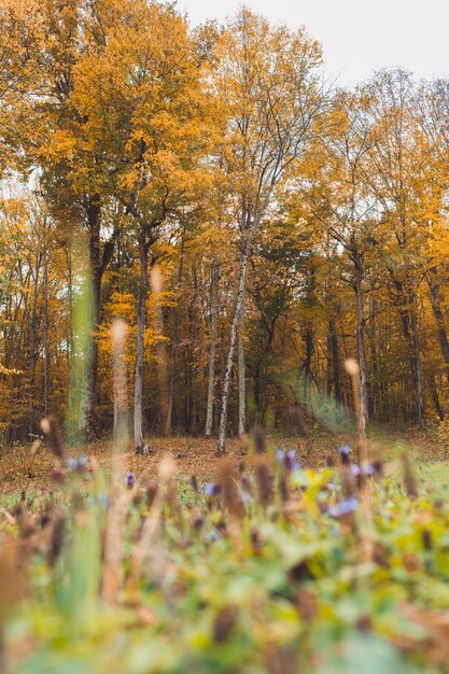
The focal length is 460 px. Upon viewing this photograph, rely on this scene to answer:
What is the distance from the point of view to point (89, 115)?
14.7 meters

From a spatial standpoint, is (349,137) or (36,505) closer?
(36,505)

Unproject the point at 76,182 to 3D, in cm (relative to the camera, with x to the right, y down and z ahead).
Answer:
(-473, -496, 1480)

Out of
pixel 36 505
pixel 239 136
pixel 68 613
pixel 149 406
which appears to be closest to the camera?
pixel 68 613

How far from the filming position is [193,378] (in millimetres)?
25797

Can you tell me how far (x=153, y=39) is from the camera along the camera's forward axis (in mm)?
13609

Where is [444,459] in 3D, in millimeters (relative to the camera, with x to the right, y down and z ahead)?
(5497, 3059, 11539)

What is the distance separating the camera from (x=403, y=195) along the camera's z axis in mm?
17031

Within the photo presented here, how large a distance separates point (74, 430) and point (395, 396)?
20584 millimetres

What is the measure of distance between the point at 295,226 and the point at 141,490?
18.3 metres

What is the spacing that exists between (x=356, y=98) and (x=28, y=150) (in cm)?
1142

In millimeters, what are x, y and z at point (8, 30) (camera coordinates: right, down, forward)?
(-6300, -8918, 13422)

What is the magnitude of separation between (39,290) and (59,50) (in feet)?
41.7

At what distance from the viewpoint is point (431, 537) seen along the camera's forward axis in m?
1.47

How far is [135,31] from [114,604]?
55.0 feet

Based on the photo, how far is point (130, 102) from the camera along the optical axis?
14039 millimetres

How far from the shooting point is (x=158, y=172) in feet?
44.9

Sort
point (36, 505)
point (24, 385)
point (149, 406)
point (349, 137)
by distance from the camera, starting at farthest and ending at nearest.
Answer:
point (149, 406)
point (24, 385)
point (349, 137)
point (36, 505)

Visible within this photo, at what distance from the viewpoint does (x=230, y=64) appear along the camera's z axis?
44.8 ft

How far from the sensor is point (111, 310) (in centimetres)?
1831

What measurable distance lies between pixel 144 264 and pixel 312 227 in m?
6.25

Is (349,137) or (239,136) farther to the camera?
(349,137)
